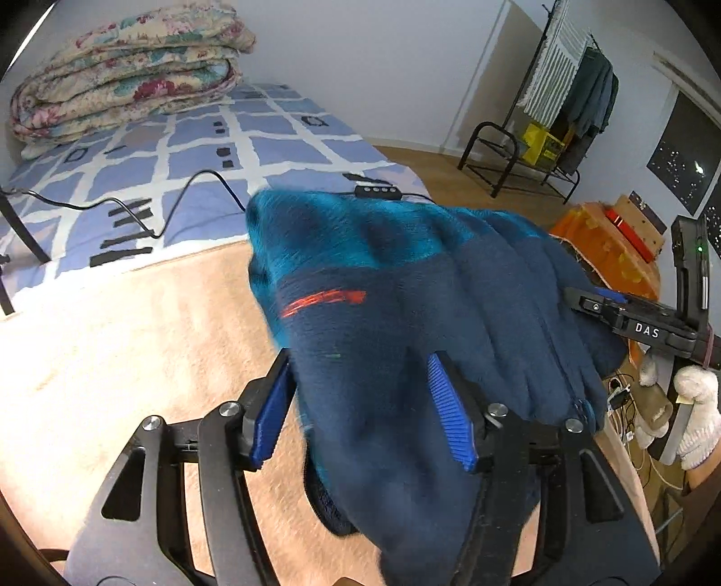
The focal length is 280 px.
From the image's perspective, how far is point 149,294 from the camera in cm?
17.9

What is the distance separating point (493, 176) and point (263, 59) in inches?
64.51

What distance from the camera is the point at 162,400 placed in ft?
0.45

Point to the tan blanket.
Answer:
(113, 361)

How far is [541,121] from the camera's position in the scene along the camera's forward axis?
1.30 m

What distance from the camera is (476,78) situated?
1.35 m

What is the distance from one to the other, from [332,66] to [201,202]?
3.917 feet

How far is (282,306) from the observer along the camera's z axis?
117 millimetres

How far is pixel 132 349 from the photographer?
0.15 m

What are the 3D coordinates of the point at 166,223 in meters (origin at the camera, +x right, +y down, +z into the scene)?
(-0.212, -0.070, 0.242)

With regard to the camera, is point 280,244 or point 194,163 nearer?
point 280,244

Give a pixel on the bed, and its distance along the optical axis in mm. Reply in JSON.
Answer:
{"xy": [189, 158], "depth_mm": 343}

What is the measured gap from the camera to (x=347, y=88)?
1.14m

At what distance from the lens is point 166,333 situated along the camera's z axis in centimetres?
16.8

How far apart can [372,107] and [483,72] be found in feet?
2.97

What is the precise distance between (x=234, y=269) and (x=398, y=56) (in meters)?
1.53

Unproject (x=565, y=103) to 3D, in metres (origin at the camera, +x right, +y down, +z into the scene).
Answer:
(1.474, -1.327, 1.237)

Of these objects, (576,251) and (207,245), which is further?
(576,251)

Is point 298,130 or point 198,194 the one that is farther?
point 298,130
